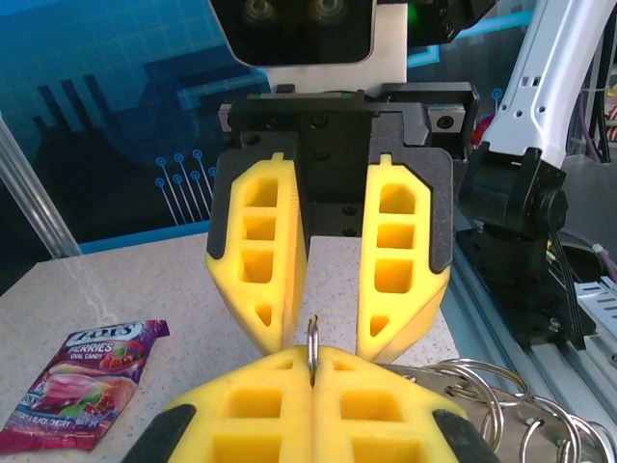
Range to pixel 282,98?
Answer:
13.7 centimetres, roughly.
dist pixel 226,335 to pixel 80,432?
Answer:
Just about 16.5 centimetres.
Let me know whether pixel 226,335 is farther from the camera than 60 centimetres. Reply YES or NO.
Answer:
NO
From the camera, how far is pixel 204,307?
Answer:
I'd say 50.1 centimetres.
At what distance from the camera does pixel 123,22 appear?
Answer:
Its depth is about 58.8 centimetres.
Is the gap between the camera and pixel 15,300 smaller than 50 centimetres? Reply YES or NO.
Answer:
NO
